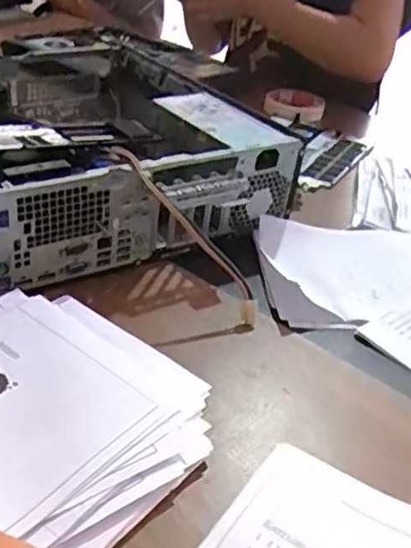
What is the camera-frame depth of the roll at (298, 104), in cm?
98.4
